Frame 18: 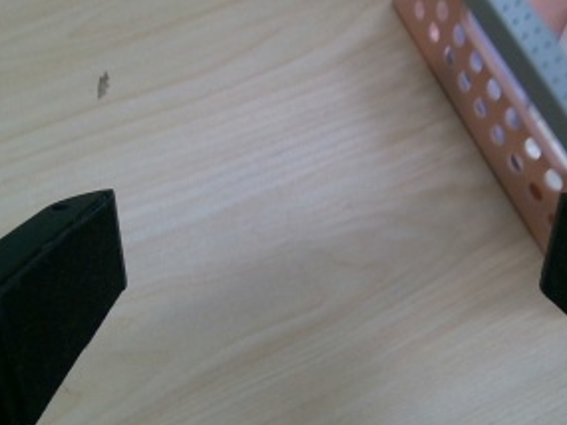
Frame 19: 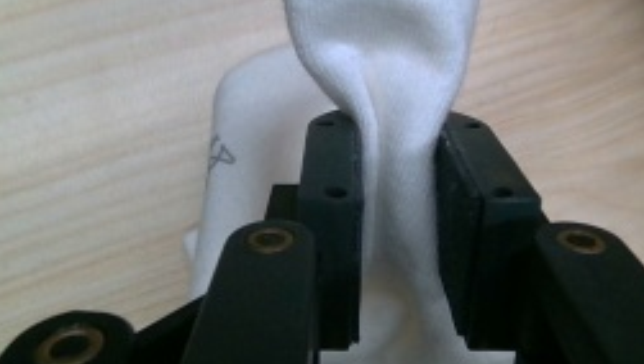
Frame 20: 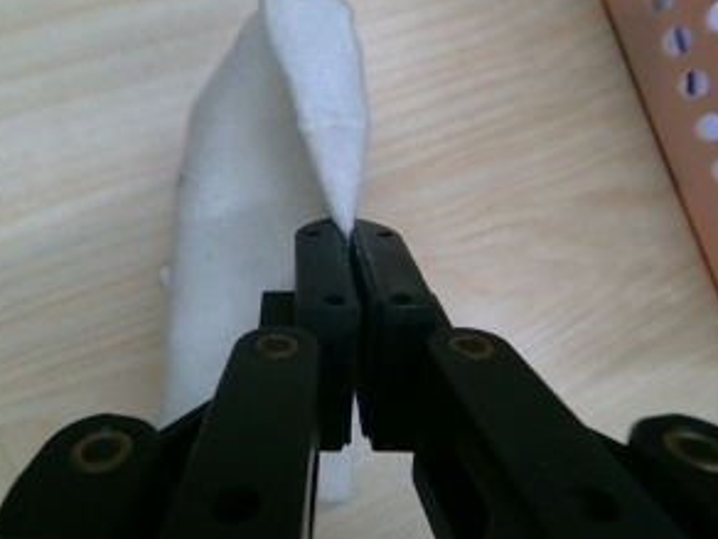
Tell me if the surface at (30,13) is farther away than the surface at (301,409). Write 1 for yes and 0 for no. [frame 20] 1
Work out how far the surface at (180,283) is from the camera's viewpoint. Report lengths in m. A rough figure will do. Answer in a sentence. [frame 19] From where the picture was taken, the surface at (180,283) is about 0.17 meters away.
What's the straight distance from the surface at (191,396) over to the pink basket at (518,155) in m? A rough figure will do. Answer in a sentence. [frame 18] From the surface at (191,396) to the pink basket at (518,155) it is 0.17 meters.
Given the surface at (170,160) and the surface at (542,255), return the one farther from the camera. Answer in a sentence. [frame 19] Seen from the camera, of the surface at (170,160) and the surface at (542,255) the further one is the surface at (170,160).
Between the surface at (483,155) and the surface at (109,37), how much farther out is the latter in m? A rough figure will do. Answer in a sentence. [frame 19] From the camera, the surface at (109,37) is more distant than the surface at (483,155) by 0.09 meters.
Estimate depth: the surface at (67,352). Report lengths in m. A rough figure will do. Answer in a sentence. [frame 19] Measured from the camera, the surface at (67,352) is 0.06 meters away.
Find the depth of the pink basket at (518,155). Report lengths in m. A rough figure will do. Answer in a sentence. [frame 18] The pink basket at (518,155) sits 0.18 meters from the camera.
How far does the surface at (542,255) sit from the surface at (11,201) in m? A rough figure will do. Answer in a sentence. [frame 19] As the crow flies, the surface at (11,201) to the surface at (542,255) is 0.16 meters.
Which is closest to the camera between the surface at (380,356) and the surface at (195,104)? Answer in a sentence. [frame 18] Between the surface at (380,356) and the surface at (195,104), the lens is nearest to the surface at (380,356).
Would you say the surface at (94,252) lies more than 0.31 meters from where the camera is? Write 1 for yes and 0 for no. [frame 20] 0
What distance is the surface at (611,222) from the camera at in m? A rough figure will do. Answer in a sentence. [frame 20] The depth at the surface at (611,222) is 0.20 meters.
